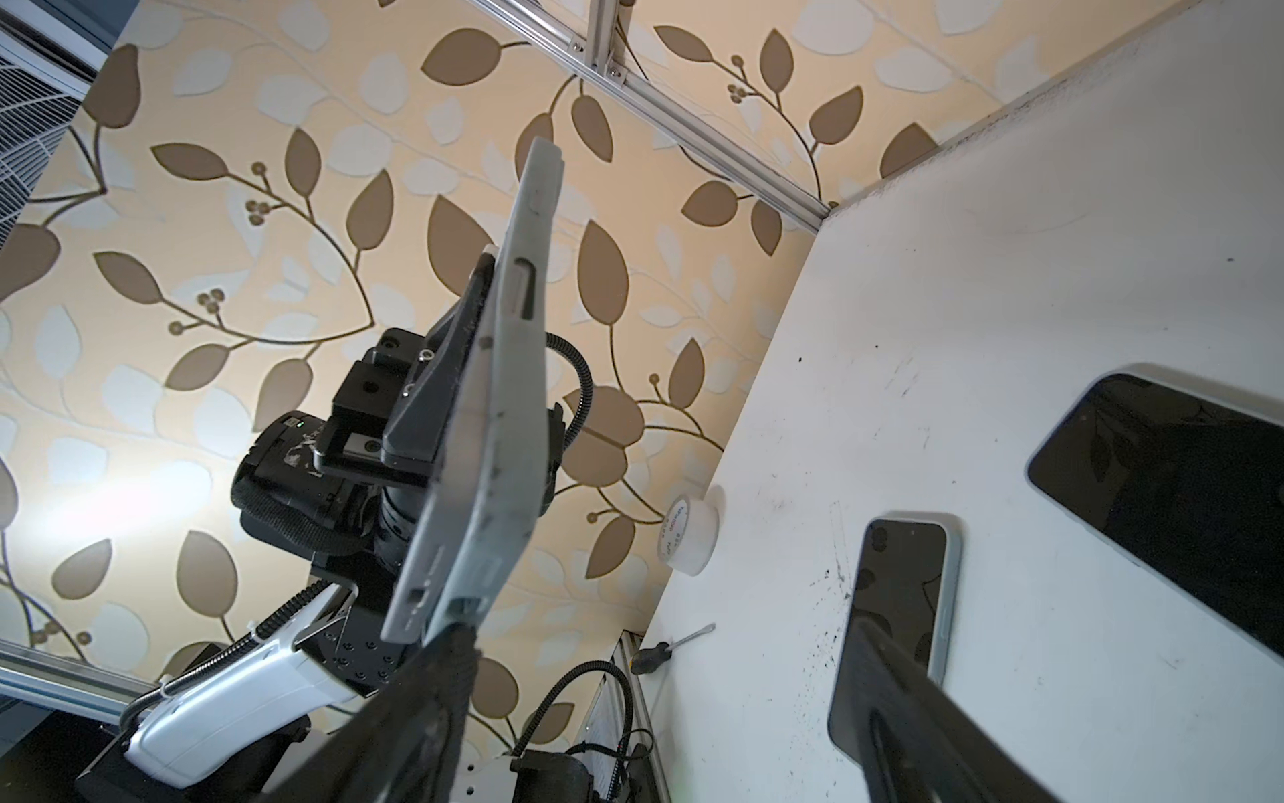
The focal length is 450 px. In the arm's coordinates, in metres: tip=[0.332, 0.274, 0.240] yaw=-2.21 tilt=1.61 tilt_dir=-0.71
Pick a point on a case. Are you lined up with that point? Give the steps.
Case: pixel (485, 417)
Going straight down, the gripper lands at: (653, 647)
Offset right in the image ≈ 0.028 m, after correcting for the viewing angle (in raw pixels, the point is left of the landing spot)
Offset up in the image ≈ 0.003 m
Image right, in the arm's axes = (cos(yaw), sin(yaw)) = (cos(-2.21), sin(-2.21)) = (-0.597, -0.803)
Image up, in the arm's axes = (-sin(yaw), cos(yaw)) = (0.803, -0.597)
Move = offset right * image right + offset up * image up = 0.028 * (-0.597, -0.803) + 0.003 * (0.803, -0.597) = (-0.014, -0.024) m
Goal = tip + move = (0.332, 0.274) + (-0.014, -0.024) = (0.318, 0.250) m
Length of the move = sqrt((-0.014)^2 + (-0.024)^2) = 0.028 m
Lined up (within 0.02 m)? 0.028 >= 0.02, so no
